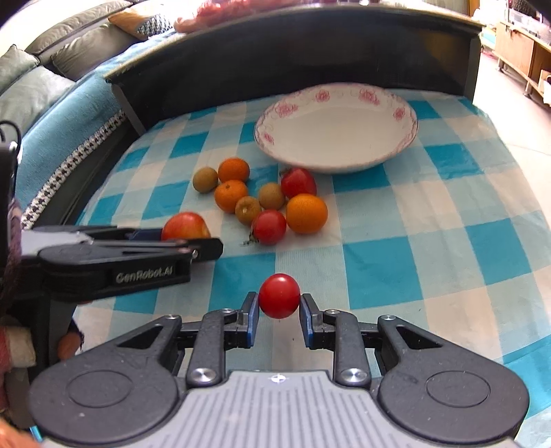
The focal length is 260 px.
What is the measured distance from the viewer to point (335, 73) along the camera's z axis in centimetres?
31.7

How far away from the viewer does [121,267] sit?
9.6 centimetres

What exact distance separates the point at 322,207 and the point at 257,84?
278mm

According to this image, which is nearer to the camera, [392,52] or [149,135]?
[392,52]

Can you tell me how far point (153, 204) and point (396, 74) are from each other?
38.5 centimetres

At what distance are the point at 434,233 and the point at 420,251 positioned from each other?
22mm

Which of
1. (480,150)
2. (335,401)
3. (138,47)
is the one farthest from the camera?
(138,47)

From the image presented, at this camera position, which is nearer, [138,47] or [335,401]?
[335,401]

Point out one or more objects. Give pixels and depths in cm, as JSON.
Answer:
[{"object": "empty plate", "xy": [406, 138], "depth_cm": 21.2}, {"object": "cherry tomato", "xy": [279, 295], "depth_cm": 12.8}]

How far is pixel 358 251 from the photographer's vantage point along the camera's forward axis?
0.644 ft

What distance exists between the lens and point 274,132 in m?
0.286

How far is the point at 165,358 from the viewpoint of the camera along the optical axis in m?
0.067

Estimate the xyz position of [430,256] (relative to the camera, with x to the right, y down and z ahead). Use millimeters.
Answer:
(120, 13, 175)

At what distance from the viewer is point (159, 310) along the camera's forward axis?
207 mm

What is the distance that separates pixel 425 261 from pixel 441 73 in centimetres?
30.8

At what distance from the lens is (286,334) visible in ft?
0.571

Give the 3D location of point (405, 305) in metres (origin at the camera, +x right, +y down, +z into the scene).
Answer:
(0.091, 0.047, 0.162)

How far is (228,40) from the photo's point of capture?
288 millimetres
